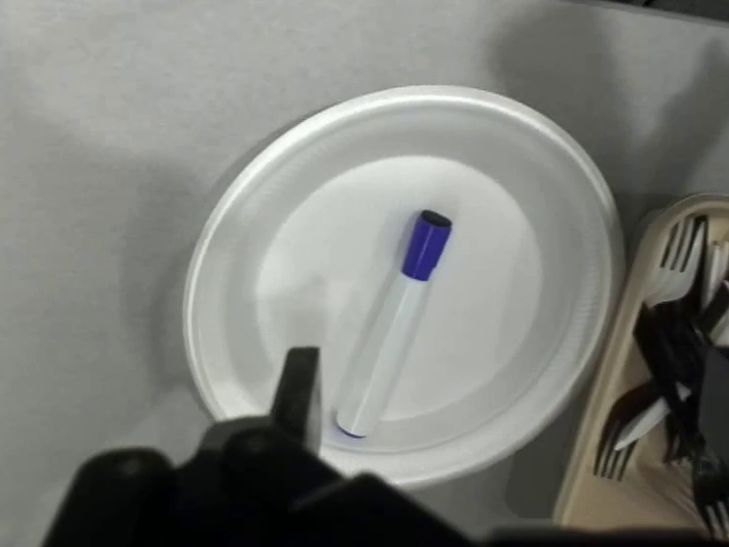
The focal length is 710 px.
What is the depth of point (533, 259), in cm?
37.5
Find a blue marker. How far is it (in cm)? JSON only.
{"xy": [388, 326], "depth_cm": 38.1}
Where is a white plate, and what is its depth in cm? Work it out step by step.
Pixel: (501, 287)
Edges: (217, 200), (595, 352)
Span in pixels = √((595 − 217)² + (352 − 200)²) = 407 px
Physical span ≈ 21.4 cm
Distance from the camera = focal length × physical span / span in pixels = 710 × 21.4 / 407 = 37.3 cm
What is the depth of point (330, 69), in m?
0.318
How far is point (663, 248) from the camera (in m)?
0.363
